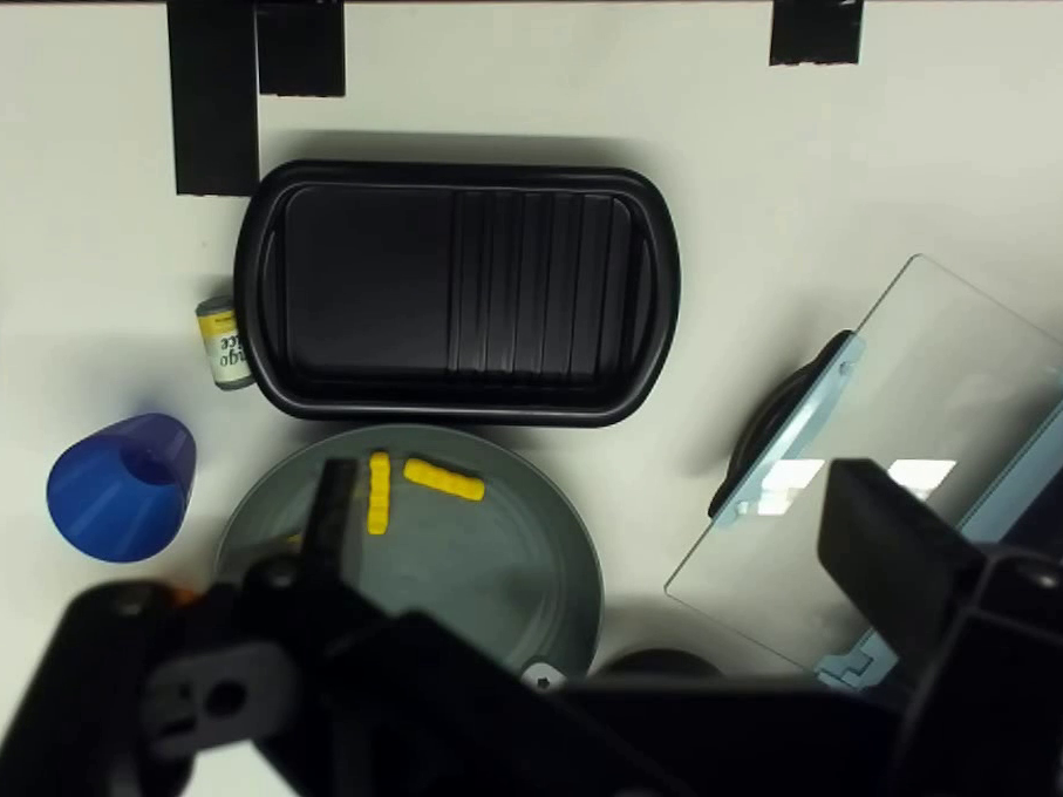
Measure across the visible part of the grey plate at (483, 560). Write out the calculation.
Physical span ≈ 22.9 cm
Edges: (265, 476), (601, 590)
Span in the image = √((601 - 265)² + (590 - 476)²) = 355 px
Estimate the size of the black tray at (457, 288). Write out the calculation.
Physical span ≈ 25.9 cm
Edges: (235, 286), (677, 299)
Span in the image = √((677 - 235)² + (299 - 286)²) = 442 px
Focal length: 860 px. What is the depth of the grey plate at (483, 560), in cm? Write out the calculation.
Distance = focal length · physical span / span in the image = 860 · 22.9 / 355 = 55.5 cm
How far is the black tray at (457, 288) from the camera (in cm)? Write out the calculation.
Distance = focal length · physical span / span in the image = 860 · 25.9 / 442 = 50.4 cm
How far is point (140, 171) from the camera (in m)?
0.517
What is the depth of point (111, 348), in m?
0.550
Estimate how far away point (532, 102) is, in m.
0.499
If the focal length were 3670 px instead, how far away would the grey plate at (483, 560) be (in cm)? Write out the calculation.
Distance = focal length · physical span / span in the image = 3670 · 22.9 / 355 = 236.7 cm
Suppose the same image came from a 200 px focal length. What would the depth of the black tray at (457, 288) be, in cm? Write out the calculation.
Distance = focal length · physical span / span in the image = 200 · 25.9 / 442 = 11.7 cm
